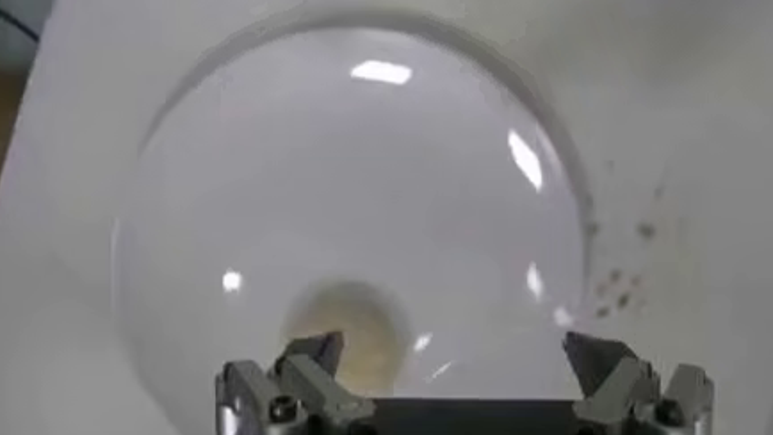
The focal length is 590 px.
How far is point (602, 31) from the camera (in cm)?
42.9
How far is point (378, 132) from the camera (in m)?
0.41
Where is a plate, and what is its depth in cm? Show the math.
Pixel: (280, 180)
Edges: (113, 252), (586, 187)
Size in pixels = √((586 - 113)² + (252 - 187)²) = 477 px
Actual size ≈ 33.4 cm
Depth = focal length · actual size / size in pixels = 590 · 33.4 / 477 = 41.3 cm
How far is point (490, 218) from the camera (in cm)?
42.2
